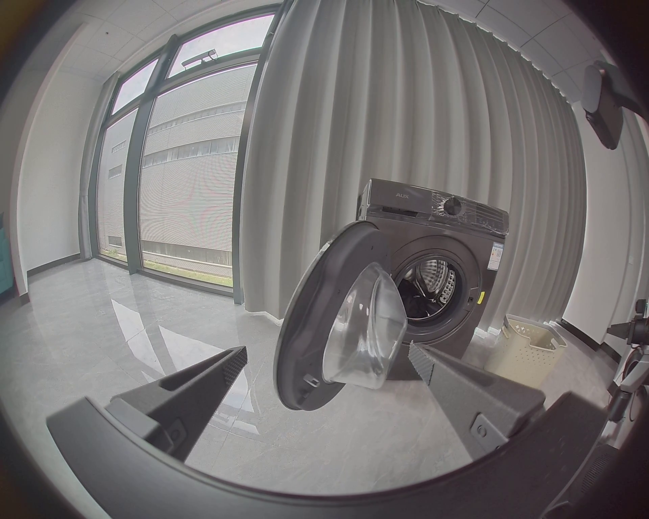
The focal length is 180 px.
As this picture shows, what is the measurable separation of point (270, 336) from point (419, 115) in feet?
5.229

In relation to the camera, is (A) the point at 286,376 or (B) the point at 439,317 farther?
(B) the point at 439,317

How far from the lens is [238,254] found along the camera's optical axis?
1.110m

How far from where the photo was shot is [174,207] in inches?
49.57

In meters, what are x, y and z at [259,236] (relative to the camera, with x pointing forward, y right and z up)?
(1.012, -0.387, 0.138)

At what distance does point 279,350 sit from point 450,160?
49.86 inches

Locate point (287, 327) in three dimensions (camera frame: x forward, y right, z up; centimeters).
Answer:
(21.4, -4.7, -8.7)

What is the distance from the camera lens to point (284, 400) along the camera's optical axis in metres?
0.234

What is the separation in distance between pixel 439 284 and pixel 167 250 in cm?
225.3

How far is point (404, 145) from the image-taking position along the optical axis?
0.839m

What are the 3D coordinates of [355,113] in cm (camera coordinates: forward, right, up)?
(79.2, 17.8, 80.9)

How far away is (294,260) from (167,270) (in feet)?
4.878

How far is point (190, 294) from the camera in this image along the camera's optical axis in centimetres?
123.9

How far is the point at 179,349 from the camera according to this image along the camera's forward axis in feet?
2.267

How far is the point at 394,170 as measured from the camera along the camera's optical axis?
34.64 inches

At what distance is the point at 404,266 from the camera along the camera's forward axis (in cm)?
58.1

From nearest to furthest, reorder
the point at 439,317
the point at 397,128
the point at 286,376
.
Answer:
the point at 286,376
the point at 439,317
the point at 397,128

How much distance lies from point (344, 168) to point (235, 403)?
121.1 centimetres

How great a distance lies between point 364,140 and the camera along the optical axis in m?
0.815

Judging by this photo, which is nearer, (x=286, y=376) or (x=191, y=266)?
(x=286, y=376)

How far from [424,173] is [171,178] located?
2006 mm

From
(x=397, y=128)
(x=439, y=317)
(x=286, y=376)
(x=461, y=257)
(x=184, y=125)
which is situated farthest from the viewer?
(x=184, y=125)

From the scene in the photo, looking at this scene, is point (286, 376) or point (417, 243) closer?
point (286, 376)
